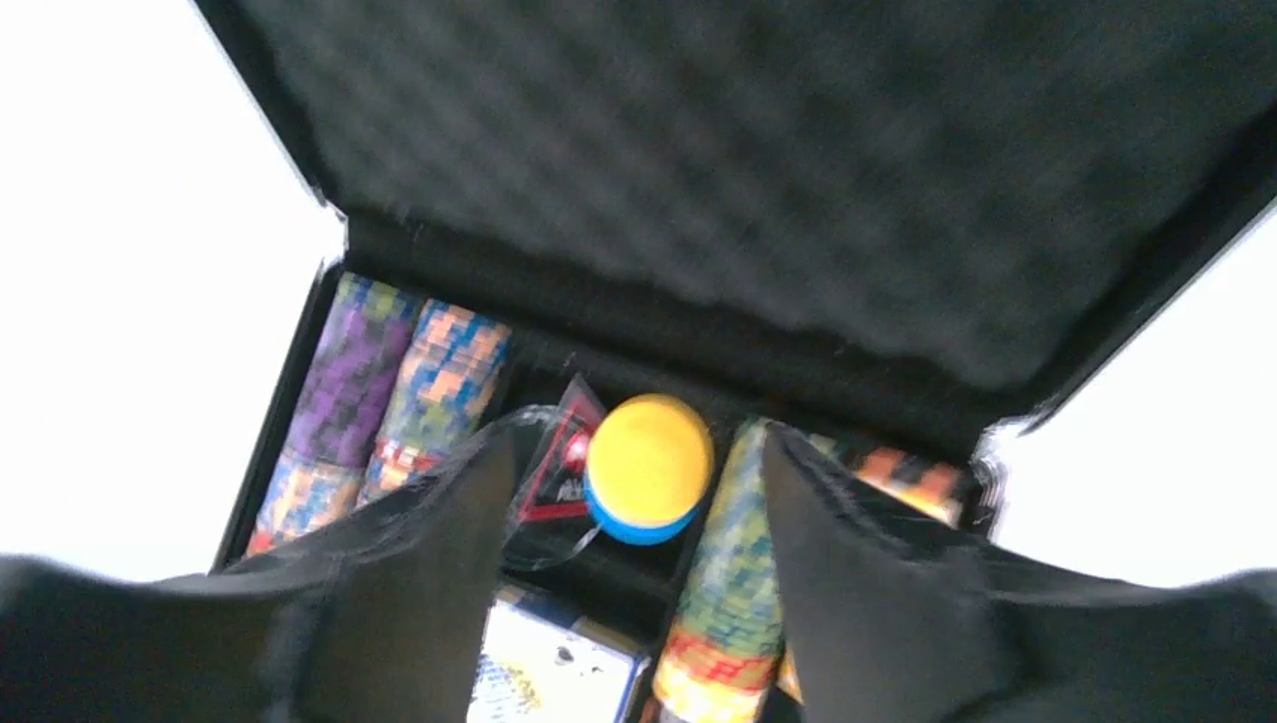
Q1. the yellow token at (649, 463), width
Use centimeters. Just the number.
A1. 4.9

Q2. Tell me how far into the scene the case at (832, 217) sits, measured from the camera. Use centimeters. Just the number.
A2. 20.0

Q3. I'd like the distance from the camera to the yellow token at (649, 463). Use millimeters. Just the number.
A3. 255

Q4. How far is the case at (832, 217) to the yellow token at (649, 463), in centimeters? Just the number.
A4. 11.5

